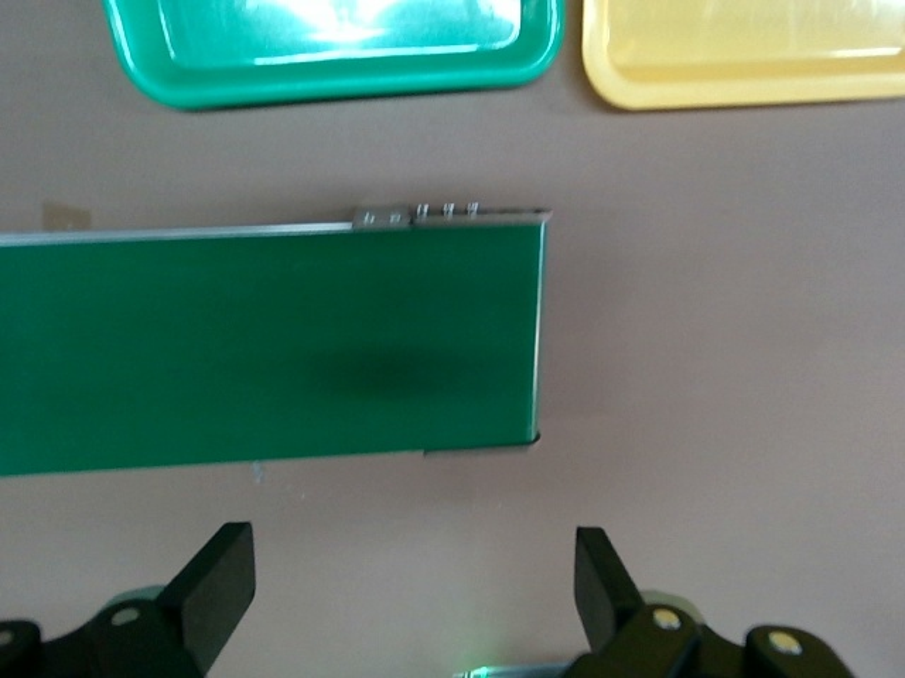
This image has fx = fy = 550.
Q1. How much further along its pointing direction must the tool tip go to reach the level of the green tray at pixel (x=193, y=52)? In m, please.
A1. Approx. 0.187 meters.

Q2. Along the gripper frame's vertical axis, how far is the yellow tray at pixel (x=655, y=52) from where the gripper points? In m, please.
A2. Shift 0.222 meters up.

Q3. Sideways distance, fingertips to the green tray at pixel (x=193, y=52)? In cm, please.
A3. 14.5 centimeters left, more or less.

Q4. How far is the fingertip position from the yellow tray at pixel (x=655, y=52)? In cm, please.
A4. 33.5 centimeters away.

